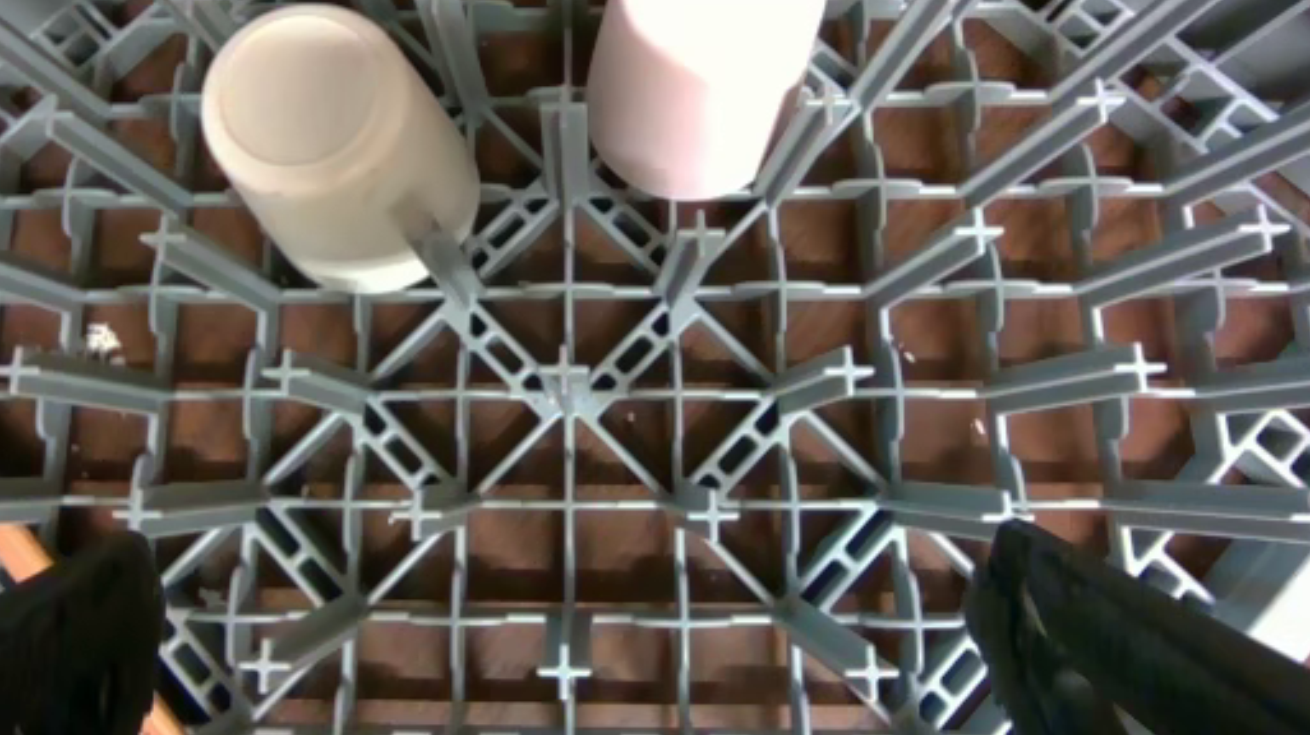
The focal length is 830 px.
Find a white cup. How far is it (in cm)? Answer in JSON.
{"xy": [338, 146], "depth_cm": 21.8}
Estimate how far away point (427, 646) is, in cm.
28.9
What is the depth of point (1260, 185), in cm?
31.0
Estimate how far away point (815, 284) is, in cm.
29.7
